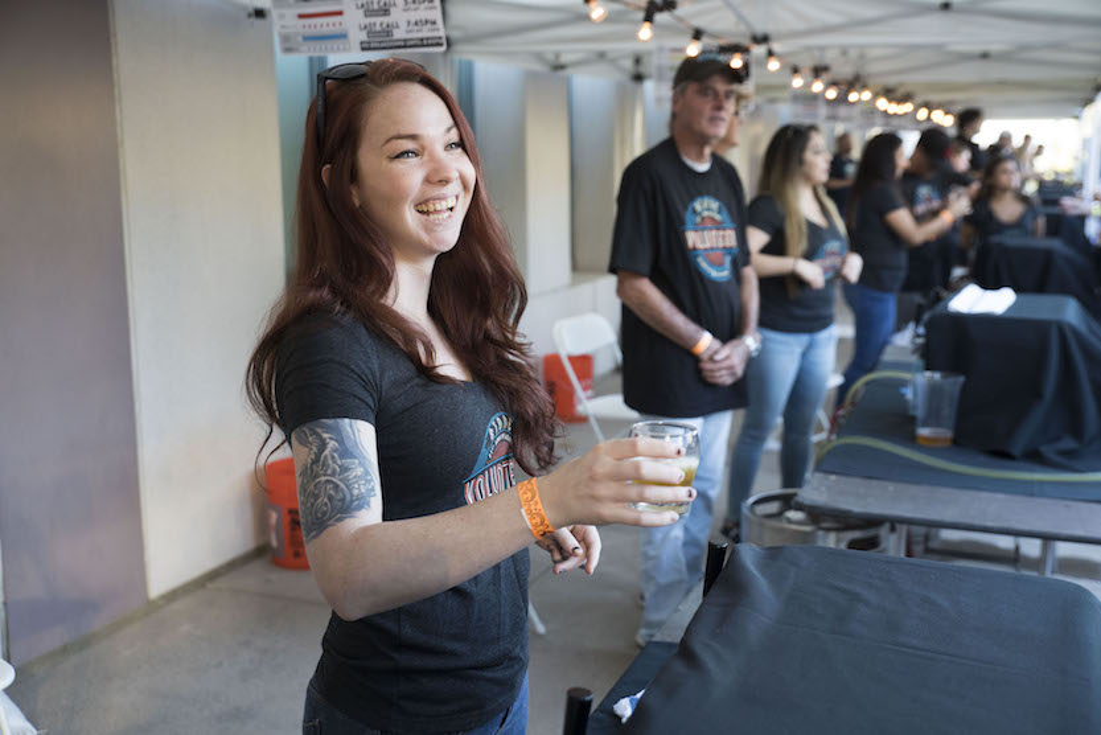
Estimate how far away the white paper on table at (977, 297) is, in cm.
302.0
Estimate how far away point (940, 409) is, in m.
2.86
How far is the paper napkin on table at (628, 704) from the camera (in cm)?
157.7
